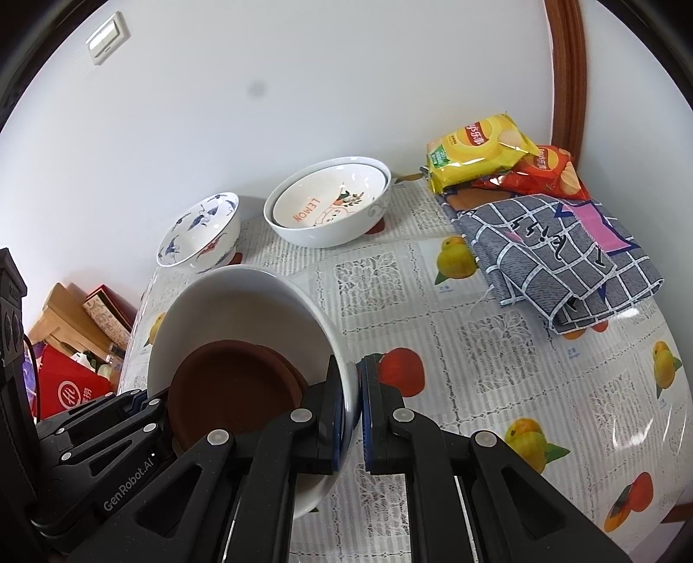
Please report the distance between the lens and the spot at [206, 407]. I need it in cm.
10.9 centimetres
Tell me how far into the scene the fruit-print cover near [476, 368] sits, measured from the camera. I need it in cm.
23.5 centimetres
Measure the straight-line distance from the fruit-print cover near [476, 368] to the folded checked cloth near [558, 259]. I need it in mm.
166 millimetres
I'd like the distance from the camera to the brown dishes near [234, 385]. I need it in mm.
116 millimetres
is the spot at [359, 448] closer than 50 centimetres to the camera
yes
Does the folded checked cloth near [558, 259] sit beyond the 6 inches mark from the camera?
yes
